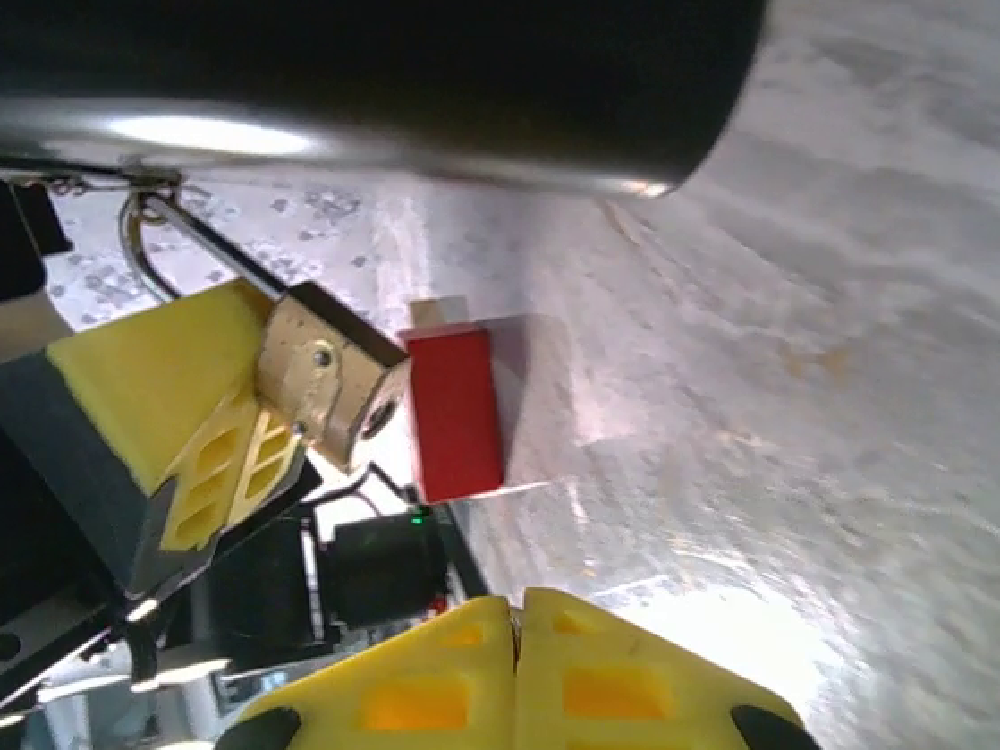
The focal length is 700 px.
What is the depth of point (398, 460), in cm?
46.9
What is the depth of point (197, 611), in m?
0.357
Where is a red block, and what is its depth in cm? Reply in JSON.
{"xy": [451, 375], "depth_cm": 24.2}
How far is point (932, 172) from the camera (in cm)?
6.4
